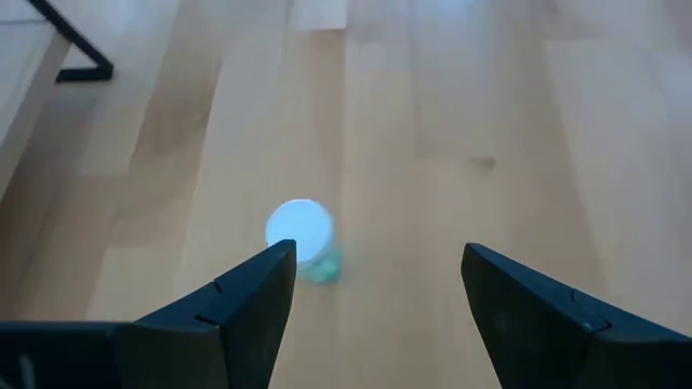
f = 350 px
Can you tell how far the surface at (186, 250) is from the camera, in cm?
20.4 cm.
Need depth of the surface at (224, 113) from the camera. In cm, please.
24.2 cm.
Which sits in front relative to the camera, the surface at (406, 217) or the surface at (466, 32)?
The surface at (406, 217).
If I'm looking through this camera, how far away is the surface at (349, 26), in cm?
26.8 cm.
